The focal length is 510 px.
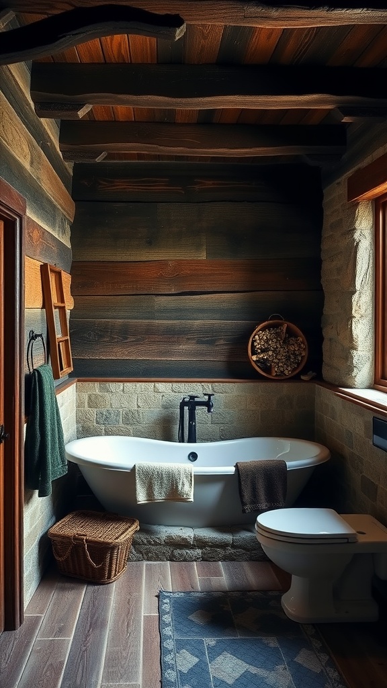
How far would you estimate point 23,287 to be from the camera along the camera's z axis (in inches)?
99.6

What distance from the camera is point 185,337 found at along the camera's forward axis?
4.12 meters

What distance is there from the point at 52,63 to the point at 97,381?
223 centimetres

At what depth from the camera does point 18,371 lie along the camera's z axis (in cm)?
248

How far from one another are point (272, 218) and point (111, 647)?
317 cm

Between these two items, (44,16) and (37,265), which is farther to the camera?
(37,265)

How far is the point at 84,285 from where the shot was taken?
161 inches

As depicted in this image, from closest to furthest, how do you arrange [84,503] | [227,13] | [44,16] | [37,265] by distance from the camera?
[227,13]
[44,16]
[37,265]
[84,503]

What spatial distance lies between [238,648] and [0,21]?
2.80 m

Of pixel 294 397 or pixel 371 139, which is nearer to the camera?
pixel 371 139

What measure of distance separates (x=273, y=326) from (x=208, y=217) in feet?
3.36

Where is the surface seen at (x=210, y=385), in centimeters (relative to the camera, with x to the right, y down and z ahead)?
(14, 33, 404)

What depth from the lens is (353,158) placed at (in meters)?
3.35

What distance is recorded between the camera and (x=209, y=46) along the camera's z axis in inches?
97.7

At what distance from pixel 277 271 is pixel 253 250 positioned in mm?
255

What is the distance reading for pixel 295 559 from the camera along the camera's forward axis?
2.48 metres

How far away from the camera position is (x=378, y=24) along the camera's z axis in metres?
2.24

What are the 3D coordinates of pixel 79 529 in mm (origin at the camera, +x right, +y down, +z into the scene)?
(-678, 1102, 3035)

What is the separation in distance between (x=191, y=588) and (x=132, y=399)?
158 centimetres

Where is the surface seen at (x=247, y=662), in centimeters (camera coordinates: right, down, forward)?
(24, 139, 222)

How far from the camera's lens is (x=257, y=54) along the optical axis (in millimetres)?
2551

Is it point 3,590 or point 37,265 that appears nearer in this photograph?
point 3,590

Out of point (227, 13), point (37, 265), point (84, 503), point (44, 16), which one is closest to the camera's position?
point (227, 13)
